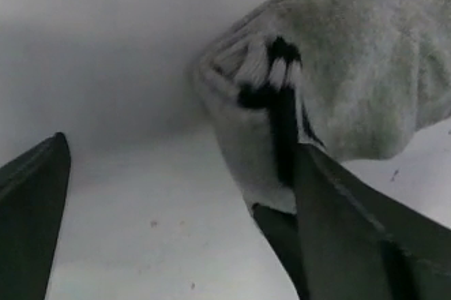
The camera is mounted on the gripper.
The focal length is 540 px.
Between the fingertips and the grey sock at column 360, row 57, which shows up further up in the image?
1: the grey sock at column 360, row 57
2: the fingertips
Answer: 1
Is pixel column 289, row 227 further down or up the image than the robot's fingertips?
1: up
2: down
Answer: 2
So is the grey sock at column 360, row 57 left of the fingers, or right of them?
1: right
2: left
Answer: 1
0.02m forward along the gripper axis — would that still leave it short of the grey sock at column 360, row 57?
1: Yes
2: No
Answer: 1
